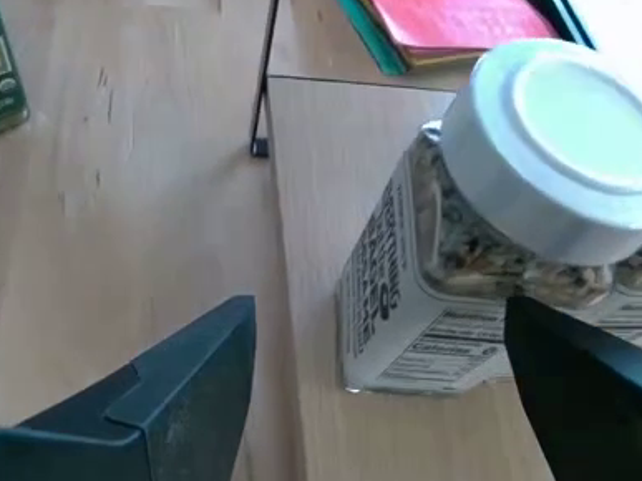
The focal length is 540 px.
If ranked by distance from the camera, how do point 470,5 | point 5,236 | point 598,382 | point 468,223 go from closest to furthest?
point 598,382, point 468,223, point 5,236, point 470,5

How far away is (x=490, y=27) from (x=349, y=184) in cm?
19.9

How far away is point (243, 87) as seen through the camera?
28.9cm

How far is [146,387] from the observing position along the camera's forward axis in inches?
2.72

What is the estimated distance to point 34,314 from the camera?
0.205 metres

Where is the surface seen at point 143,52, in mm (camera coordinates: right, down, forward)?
(-95, -100, 286)

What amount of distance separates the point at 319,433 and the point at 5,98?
18.9cm

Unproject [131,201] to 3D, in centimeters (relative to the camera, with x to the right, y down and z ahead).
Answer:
(-8.3, -1.7, 23.9)

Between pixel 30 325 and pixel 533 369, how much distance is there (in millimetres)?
182

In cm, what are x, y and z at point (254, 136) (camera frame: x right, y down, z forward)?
(-3.3, -5.2, 27.0)

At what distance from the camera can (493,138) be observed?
0.290 ft

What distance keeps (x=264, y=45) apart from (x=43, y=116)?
0.403 ft

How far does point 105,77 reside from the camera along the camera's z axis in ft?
0.891

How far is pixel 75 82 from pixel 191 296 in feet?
0.426

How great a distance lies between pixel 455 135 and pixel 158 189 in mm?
177

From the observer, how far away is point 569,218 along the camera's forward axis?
0.085 metres

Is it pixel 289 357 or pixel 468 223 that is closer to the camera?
pixel 468 223

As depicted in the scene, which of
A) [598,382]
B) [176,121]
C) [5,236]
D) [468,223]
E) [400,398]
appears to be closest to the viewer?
[598,382]

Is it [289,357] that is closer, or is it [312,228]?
[289,357]

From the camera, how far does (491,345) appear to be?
0.434 feet

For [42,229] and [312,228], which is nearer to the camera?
[312,228]

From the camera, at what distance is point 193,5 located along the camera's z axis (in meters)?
0.314

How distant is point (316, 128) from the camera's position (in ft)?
0.732
